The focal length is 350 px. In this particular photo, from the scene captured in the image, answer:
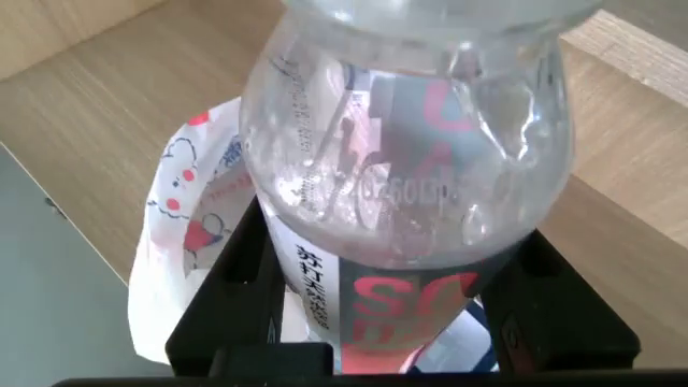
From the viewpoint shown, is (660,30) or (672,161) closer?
(660,30)

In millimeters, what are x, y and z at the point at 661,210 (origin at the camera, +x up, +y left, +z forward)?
(-21, -370, 402)

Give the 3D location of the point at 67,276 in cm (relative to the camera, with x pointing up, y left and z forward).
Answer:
(-24.4, 79.1, 99.2)

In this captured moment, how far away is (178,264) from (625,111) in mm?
458

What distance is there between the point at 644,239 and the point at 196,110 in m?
0.59

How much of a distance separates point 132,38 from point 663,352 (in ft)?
2.56

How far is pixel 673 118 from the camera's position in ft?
1.10

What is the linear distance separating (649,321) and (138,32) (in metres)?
0.77

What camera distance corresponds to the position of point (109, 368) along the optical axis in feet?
2.96

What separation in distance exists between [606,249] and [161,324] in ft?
1.56

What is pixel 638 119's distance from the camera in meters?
0.36

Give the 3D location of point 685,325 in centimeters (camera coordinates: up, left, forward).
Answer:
(-14.5, -37.2, 37.7)

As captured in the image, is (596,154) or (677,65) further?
(596,154)

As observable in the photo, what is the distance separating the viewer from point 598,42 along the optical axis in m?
0.21

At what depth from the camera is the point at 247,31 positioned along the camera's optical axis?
540 mm

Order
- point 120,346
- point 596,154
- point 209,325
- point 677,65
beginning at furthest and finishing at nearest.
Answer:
point 120,346, point 596,154, point 677,65, point 209,325

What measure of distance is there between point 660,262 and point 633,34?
337 mm

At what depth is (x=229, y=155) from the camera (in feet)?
1.37

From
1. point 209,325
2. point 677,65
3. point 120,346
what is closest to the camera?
point 209,325

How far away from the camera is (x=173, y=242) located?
11.66 inches

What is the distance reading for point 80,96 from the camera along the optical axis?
18.35 inches

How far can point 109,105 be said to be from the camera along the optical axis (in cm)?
46.2
